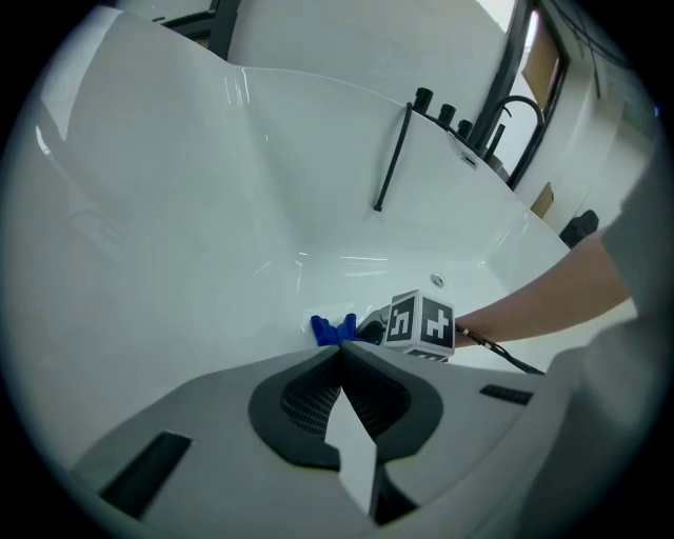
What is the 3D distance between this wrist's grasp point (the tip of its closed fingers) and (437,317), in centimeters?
11.3

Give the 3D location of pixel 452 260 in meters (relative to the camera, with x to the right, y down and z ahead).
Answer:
(0.474, -0.032, 0.577)

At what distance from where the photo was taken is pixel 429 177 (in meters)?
0.34

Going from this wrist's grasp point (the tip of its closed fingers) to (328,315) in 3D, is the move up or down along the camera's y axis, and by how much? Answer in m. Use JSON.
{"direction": "down", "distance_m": 0.060}

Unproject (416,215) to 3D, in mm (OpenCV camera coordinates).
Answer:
(222, -151, 413)

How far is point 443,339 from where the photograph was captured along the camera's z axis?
0.478ft

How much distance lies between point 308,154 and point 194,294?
32.0cm

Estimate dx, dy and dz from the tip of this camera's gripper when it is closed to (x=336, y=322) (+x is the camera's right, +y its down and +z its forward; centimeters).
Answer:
(-1.3, 7.6, 25.4)

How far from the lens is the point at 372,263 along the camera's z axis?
0.47 metres

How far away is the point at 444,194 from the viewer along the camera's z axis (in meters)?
0.38

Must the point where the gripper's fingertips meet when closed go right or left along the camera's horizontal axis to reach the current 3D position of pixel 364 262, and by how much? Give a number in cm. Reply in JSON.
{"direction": "right", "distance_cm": 7.1}

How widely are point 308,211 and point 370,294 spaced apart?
10.48 inches

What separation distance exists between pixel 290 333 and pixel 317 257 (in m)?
0.21

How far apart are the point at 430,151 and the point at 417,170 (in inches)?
2.32

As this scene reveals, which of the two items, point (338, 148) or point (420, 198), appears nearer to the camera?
point (338, 148)

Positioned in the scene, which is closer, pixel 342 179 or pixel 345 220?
pixel 342 179

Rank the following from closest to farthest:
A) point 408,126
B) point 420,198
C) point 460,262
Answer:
point 408,126 → point 420,198 → point 460,262

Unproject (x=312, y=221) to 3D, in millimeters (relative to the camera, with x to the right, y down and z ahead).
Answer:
(-63, -112, 369)

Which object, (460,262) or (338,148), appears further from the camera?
(460,262)

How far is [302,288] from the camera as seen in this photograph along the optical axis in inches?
15.33

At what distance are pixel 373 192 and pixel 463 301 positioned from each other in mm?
499

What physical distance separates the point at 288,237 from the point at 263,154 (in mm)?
189

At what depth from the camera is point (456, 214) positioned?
436mm

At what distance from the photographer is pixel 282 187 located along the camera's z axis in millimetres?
299

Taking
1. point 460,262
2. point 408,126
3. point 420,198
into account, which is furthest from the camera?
point 460,262

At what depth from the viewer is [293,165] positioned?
0.910 ft

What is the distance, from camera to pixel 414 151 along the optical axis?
297 mm
